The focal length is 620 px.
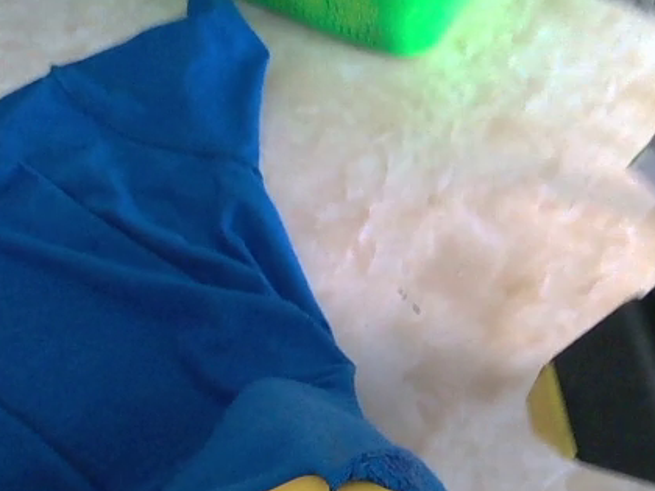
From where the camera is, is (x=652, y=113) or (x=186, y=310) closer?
(x=186, y=310)

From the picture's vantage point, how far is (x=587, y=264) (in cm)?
40.0

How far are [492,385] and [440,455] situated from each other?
0.175ft

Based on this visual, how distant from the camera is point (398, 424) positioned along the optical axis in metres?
0.356

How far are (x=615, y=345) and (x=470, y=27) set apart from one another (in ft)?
1.256

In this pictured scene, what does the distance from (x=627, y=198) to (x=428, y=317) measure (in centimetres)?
16.6

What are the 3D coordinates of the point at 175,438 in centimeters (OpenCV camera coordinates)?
(-8.9, 11.3, 35.2)

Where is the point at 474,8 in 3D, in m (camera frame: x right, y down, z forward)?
(0.122, -0.196, 0.522)

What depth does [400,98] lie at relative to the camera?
47.9 cm

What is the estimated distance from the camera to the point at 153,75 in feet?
1.535

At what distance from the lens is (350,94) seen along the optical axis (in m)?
0.484

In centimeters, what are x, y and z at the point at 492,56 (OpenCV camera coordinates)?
(13.0, -14.8, 49.4)

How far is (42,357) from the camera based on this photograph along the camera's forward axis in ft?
1.254

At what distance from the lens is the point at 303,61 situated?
0.504m

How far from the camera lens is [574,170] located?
437 millimetres

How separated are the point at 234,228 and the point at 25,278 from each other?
145mm

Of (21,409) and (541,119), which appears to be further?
(541,119)

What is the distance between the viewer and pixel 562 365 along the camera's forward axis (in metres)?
0.206

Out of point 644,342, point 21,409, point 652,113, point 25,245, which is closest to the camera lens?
point 644,342

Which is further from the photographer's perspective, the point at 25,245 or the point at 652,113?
the point at 652,113

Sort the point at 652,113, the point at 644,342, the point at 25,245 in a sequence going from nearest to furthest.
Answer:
the point at 644,342 < the point at 25,245 < the point at 652,113

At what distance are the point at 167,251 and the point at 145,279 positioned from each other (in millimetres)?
28

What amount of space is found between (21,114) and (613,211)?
1.430 ft
